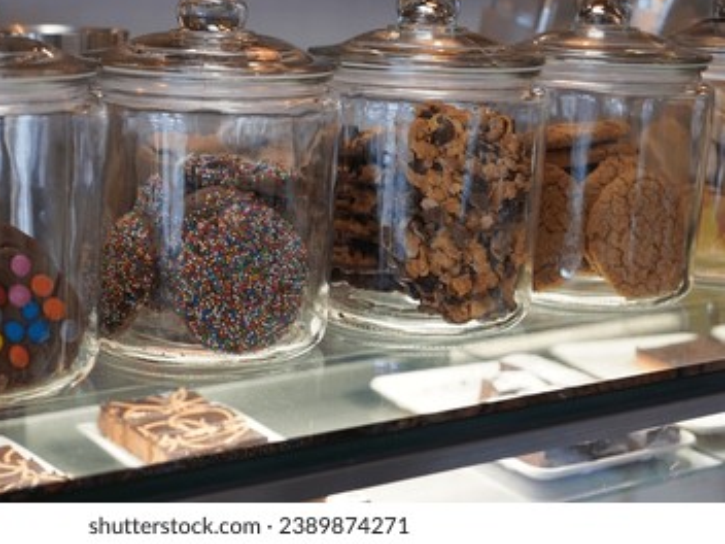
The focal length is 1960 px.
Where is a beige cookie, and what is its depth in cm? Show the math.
Position in the image: (557, 231)
Opposite edges: (555, 287), (561, 170)
Span in pixels = sqrt((561 - 555)^2 + (287 - 170)^2) = 117 px
Real span: about 9.1 cm
Distance = focal length * real span / span in pixels = 1960 * 9.1 / 117 = 152.4 cm
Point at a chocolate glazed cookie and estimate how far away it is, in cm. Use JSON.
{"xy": [3, 316], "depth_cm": 121.4}
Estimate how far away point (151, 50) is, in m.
1.318
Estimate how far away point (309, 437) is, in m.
1.180
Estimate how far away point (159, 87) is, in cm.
131.7
